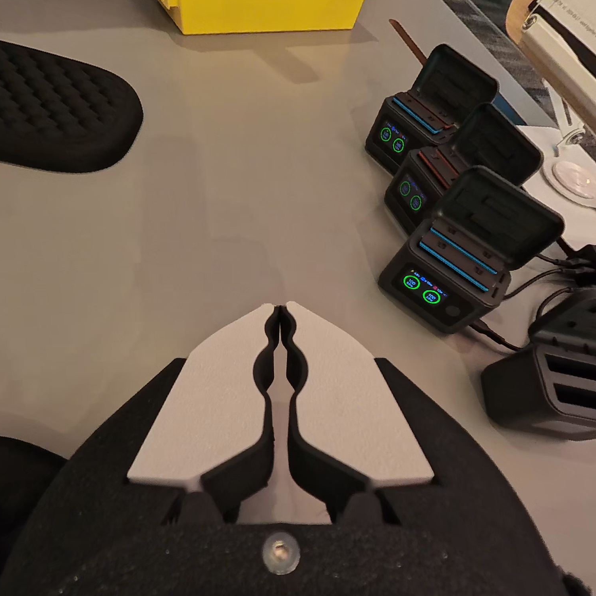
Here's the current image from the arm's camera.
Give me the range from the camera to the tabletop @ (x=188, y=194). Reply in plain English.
Roughly 27.6 cm from the viewpoint.
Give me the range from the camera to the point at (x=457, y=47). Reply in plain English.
Roughly 59.6 cm from the viewpoint.
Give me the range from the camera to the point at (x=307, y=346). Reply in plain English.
Roughly 10.0 cm from the viewpoint.
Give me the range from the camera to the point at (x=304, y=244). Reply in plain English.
Roughly 27.9 cm from the viewpoint.
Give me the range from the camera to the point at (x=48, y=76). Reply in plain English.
Roughly 28.1 cm from the viewpoint.
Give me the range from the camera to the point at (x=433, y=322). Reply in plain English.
Roughly 25.8 cm from the viewpoint.
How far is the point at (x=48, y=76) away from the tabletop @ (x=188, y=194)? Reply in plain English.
Looks like 15.6 cm.
